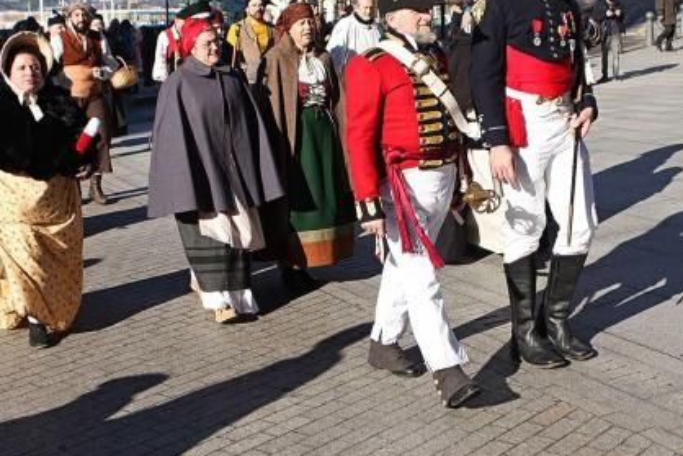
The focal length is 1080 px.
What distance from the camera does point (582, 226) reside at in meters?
5.18

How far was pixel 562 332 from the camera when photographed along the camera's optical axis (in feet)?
17.5

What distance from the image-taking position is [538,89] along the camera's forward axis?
4.92 meters

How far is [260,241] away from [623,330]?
2250mm

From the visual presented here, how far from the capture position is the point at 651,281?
21.7 feet

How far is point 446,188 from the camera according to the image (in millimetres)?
5088

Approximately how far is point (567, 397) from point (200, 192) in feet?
8.68

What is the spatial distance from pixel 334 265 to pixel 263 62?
1508 millimetres

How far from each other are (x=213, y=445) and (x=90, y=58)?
269 inches

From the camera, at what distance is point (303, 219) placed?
6.94 m

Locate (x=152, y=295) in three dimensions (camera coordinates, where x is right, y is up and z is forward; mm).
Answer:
(-1217, -422, 7320)

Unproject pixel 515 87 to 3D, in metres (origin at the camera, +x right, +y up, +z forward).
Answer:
(0.81, 0.65, 4.97)

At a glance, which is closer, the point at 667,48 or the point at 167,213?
the point at 167,213

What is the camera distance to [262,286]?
7.43 meters

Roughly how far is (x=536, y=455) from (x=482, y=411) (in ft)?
1.76

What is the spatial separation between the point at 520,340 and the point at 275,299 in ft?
6.90

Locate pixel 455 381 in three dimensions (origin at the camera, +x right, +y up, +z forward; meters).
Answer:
(0.50, -0.66, 4.76)

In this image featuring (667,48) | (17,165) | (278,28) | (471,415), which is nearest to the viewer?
(471,415)

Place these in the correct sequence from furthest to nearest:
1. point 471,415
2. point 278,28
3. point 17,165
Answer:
point 278,28 → point 17,165 → point 471,415

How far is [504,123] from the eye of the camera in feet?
15.8

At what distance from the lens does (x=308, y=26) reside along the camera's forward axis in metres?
7.58

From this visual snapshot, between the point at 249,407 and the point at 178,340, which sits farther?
the point at 178,340

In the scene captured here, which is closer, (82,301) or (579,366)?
(579,366)
